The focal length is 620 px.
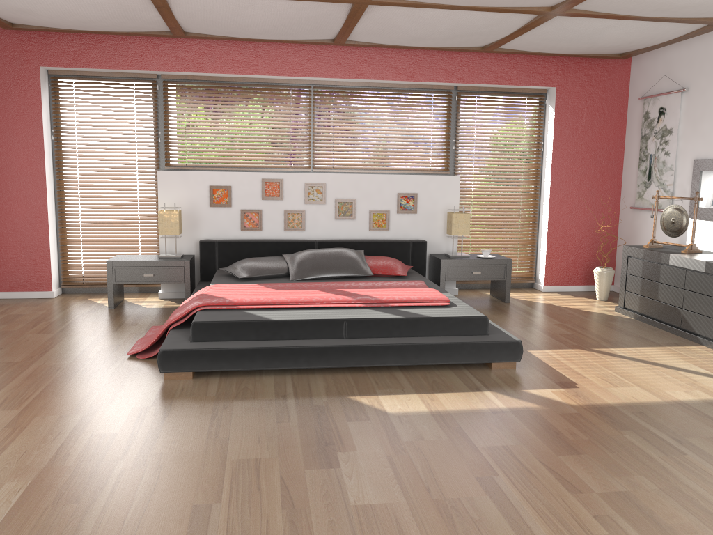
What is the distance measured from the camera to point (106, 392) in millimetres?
3337

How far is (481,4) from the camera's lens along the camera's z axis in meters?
4.24

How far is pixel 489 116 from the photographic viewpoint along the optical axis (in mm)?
6427

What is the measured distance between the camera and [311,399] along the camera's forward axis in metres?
3.28

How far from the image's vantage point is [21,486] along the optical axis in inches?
91.7

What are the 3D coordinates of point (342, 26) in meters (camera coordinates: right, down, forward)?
(-0.11, -1.93, 4.95)

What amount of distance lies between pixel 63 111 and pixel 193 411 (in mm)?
3951

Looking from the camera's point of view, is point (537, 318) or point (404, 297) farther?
point (537, 318)

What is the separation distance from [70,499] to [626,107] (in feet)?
20.2

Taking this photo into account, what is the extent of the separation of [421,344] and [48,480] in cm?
211

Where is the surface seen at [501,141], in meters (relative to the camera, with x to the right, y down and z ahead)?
(1.53, -1.32, 6.49)

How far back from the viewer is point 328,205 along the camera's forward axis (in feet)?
19.6

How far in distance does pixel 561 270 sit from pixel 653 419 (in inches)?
142

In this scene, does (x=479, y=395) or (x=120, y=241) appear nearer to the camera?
(x=479, y=395)

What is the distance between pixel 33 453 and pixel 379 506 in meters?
1.50

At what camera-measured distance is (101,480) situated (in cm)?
239

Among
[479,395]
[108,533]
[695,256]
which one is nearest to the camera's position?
[108,533]

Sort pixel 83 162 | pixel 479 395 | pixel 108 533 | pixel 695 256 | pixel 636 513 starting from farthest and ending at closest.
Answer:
pixel 83 162
pixel 695 256
pixel 479 395
pixel 636 513
pixel 108 533

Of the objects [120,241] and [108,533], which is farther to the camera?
[120,241]

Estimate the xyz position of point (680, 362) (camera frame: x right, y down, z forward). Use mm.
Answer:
(2132, 625, 4061)

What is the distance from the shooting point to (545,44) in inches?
211

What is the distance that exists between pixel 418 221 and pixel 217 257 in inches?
78.1

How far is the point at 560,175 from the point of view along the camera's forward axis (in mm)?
6385
